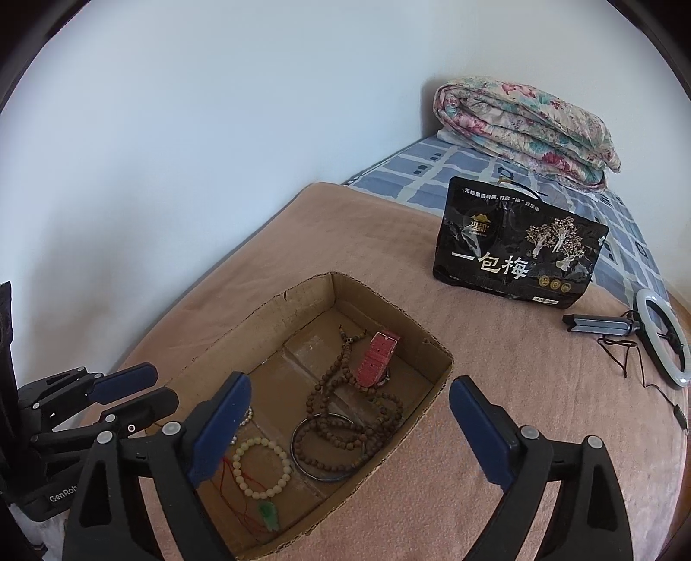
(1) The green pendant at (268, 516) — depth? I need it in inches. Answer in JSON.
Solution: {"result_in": 6.7}
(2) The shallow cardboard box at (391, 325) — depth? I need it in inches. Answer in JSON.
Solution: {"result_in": 10.5}
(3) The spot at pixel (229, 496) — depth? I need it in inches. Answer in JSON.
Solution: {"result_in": 7.3}
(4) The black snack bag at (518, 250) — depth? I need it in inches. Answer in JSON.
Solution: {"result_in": 11.2}
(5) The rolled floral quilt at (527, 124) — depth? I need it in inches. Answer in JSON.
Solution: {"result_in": 24.1}
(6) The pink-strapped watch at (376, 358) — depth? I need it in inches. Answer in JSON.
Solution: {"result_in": 8.6}
